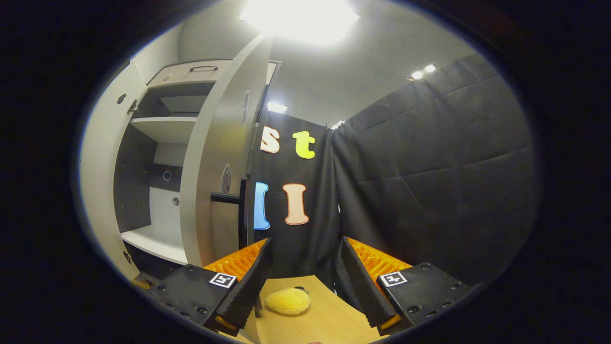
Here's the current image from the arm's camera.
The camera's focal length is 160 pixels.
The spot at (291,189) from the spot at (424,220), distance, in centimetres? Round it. 82 cm
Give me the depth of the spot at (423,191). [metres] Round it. 0.54 m
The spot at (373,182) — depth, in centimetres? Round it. 85 cm
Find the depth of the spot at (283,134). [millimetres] 1137 mm
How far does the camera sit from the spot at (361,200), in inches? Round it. 37 in
